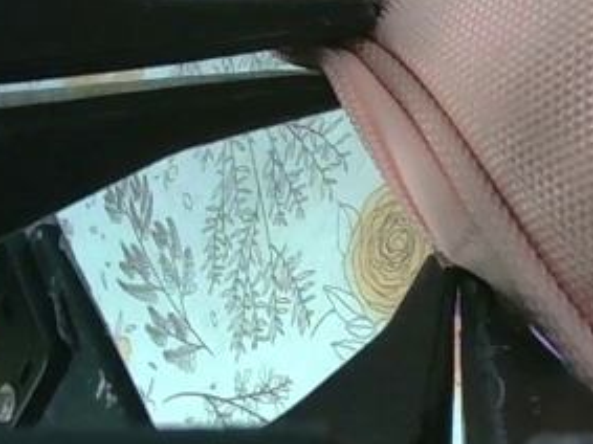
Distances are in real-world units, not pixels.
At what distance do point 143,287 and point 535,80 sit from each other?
251 millimetres

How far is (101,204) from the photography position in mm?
378

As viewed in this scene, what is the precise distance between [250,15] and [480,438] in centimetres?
7.2

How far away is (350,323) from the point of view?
0.259m

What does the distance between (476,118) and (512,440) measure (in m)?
0.053

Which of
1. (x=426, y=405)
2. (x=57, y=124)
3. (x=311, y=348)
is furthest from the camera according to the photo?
(x=311, y=348)

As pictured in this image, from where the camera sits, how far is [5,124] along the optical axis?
11.0 cm

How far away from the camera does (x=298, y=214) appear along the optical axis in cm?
28.5

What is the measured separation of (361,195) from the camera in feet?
0.871

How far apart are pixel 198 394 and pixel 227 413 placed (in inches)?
0.67

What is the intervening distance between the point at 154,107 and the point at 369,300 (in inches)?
5.69

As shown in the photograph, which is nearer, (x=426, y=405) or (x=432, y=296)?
(x=426, y=405)

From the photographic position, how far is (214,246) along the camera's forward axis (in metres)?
0.315

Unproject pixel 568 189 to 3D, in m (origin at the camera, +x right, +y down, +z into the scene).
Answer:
(0.033, -0.004, 0.106)

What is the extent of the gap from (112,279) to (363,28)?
243mm

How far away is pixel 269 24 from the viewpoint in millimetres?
129

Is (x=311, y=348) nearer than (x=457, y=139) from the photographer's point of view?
No

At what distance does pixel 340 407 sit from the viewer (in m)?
0.088

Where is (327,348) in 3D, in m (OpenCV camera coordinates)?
(0.010, 0.036, 0.265)

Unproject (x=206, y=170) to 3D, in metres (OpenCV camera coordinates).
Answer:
(-0.030, -0.018, 0.327)

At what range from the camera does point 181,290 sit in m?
0.325

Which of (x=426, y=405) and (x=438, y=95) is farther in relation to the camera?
(x=438, y=95)

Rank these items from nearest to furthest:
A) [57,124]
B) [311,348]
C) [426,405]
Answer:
[426,405] < [57,124] < [311,348]
